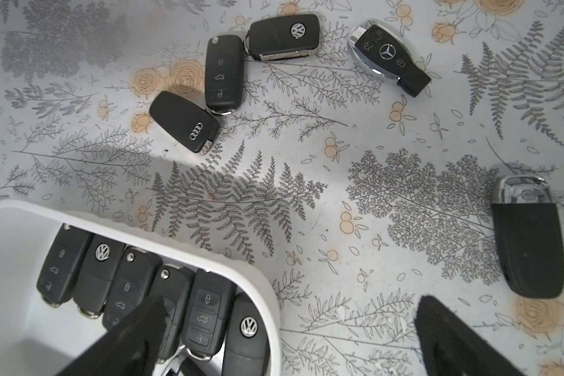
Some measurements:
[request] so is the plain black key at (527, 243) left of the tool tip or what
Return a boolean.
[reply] false
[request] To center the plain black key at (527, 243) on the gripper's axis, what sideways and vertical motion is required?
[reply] right: 164 millimeters; down: 40 millimeters
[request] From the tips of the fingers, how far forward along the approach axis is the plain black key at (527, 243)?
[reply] about 77 millimeters
